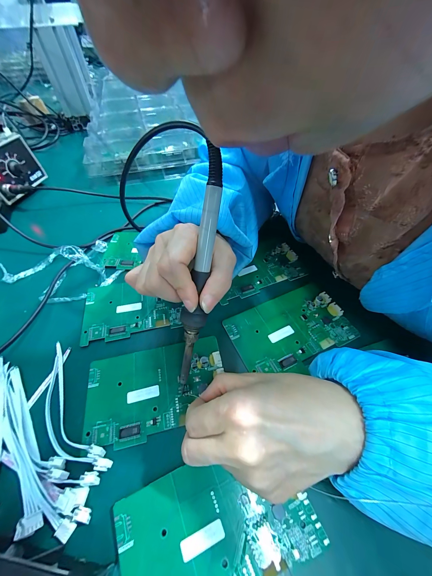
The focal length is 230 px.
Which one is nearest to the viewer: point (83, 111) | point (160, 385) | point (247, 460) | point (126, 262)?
point (247, 460)

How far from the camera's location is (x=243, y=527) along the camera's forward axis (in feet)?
0.52

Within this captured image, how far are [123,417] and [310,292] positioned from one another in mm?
246

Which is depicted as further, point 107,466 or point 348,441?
point 107,466

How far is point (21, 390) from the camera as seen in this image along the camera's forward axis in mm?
216

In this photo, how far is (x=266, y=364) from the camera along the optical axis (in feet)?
0.76

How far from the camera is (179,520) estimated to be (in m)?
0.16

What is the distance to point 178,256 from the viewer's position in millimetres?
163

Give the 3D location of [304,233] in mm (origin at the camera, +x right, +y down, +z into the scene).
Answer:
(102, -62, 258)

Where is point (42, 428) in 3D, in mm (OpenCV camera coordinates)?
(-154, 125, 201)

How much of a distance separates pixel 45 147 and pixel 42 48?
0.720ft

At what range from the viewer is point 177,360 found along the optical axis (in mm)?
236

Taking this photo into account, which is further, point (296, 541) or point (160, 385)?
point (160, 385)

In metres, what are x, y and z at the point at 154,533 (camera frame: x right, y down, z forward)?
(-0.043, 0.169, 0.156)

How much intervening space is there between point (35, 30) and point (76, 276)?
2.221 ft

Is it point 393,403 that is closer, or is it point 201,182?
point 393,403

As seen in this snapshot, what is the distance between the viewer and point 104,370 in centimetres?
23.0

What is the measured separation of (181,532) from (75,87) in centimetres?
93.3

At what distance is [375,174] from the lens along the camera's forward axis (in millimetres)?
140

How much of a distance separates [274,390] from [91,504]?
0.535 feet

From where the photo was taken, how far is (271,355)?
237 mm

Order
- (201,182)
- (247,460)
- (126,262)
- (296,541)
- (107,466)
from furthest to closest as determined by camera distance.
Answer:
(126,262) > (201,182) > (107,466) > (296,541) > (247,460)

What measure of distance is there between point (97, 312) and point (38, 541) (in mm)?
189
